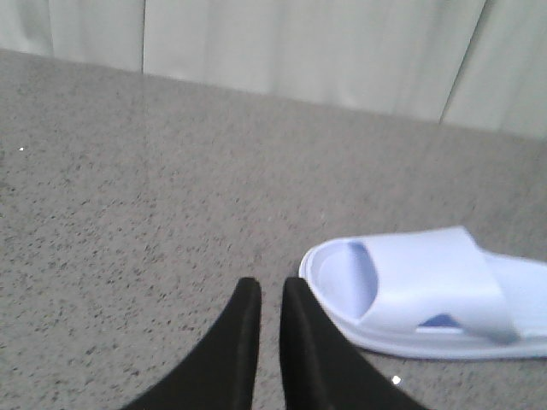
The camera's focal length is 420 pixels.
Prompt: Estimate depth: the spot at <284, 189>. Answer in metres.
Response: approximately 0.416 m

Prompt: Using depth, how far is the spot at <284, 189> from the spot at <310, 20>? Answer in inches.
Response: approximately 10.1 in

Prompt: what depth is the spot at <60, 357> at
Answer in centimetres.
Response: approximately 24.5 cm

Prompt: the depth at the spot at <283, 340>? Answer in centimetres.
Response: approximately 10.5 cm

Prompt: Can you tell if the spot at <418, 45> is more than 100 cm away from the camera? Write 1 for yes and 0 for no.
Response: 0

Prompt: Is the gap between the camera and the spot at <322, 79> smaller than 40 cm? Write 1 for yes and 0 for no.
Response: 0

